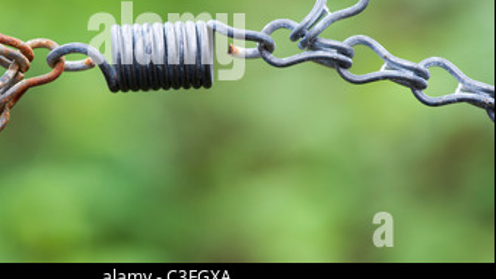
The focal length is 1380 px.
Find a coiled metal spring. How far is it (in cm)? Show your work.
Pixel: (150, 56)
Endpoints: (47, 60), (212, 54)
Apparent size = sqrt((212 - 47)**2 + (60 - 54)**2) = 165 px
Actual size ~ 3.8 cm
Depth = focal length * actual size / apparent size = 1380 * 3.8 / 165 = 31.8 cm
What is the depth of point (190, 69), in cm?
31.9
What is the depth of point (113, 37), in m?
0.318
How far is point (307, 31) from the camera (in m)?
0.328
